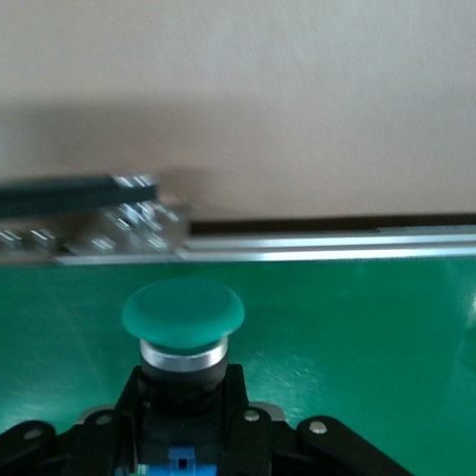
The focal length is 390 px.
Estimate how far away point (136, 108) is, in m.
0.202
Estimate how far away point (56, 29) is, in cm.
18.5
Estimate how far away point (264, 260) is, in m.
0.165
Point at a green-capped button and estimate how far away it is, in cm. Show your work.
Location: (179, 312)
Endpoints: (122, 313), (243, 313)
Apparent size = 243 - 122 = 121 px
True size ≈ 3.9 cm
Depth = focal length * true size / apparent size = 390 * 3.9 / 121 = 12.6 cm
